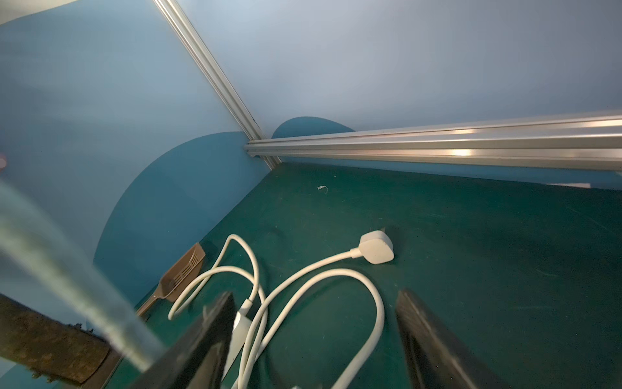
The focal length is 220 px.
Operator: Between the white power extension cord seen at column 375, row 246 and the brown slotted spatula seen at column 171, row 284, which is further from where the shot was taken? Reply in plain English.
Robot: Farther: the brown slotted spatula
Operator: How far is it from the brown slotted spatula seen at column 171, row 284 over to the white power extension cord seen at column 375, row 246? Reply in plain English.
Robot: Best guess: 438 mm.
